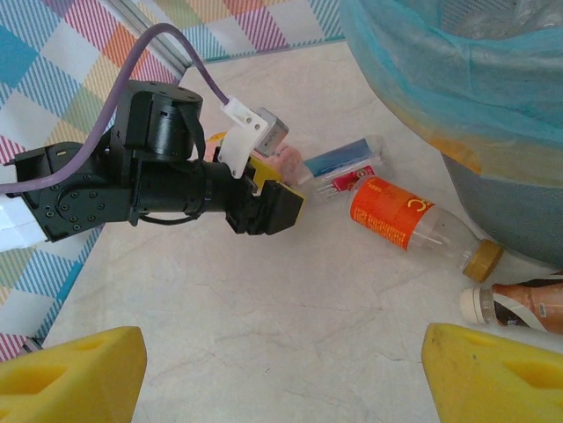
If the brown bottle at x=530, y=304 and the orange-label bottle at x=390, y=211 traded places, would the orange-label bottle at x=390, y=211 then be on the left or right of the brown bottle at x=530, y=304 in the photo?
right
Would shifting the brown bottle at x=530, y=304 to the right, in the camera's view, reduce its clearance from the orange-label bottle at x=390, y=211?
no
